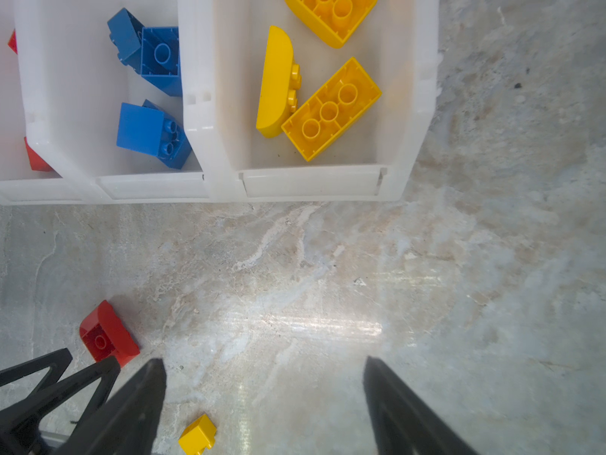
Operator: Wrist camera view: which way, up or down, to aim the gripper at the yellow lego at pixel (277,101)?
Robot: Up.
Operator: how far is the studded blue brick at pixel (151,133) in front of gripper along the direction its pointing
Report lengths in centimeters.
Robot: 14.4cm.
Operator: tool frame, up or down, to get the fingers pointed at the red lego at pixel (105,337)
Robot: Down.
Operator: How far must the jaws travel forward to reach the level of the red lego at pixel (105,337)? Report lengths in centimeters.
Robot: 11.7cm.
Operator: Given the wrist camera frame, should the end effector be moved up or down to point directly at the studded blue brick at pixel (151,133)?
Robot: Up.
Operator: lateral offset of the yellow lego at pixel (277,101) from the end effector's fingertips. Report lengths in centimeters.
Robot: 0.3cm right.
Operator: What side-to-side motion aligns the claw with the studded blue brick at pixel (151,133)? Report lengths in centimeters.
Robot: 9.4cm left.
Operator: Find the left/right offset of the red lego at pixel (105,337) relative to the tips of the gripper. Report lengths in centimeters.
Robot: 16.5cm left.
